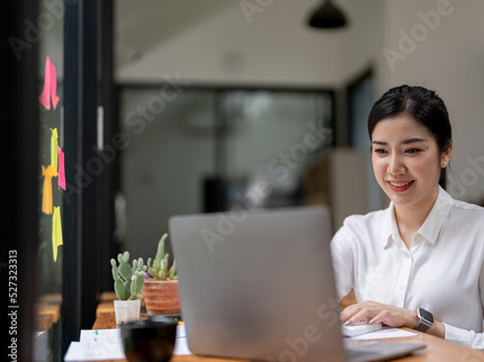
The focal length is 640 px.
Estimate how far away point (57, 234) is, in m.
1.66
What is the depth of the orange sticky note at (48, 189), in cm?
146.6
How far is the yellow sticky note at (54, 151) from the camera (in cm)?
159.1
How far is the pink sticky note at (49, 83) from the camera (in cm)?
154.6
